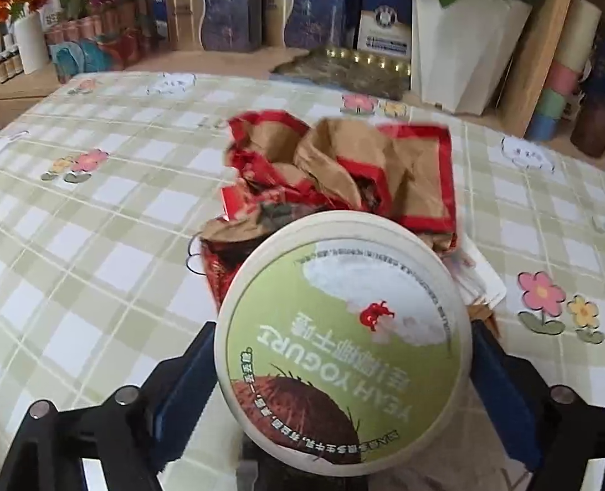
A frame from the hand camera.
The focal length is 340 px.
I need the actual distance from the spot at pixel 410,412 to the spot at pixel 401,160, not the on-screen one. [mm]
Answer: Roughly 105mm.
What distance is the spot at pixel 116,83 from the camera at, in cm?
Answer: Roughly 43.4cm.
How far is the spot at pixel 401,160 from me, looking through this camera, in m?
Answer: Roughly 0.146m.
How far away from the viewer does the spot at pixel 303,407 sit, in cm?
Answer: Roughly 9.7cm.
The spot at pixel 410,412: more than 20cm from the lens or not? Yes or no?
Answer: No.
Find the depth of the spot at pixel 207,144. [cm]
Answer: Roughly 30.1cm.
